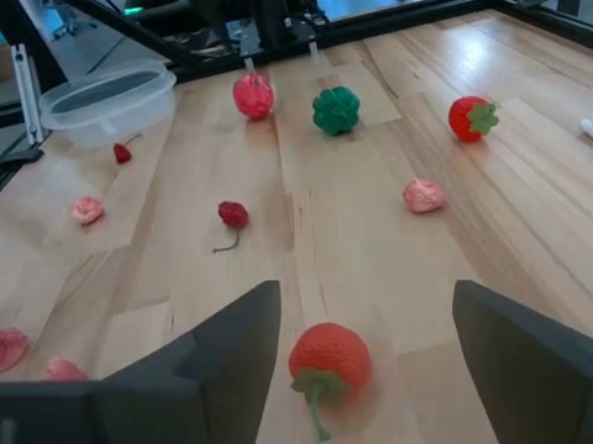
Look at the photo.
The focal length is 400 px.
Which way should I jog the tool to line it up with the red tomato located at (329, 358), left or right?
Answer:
Left.
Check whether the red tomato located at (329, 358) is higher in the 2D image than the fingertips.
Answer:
No.
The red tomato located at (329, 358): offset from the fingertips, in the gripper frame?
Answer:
Left by 13 mm / down by 69 mm / forward by 58 mm.
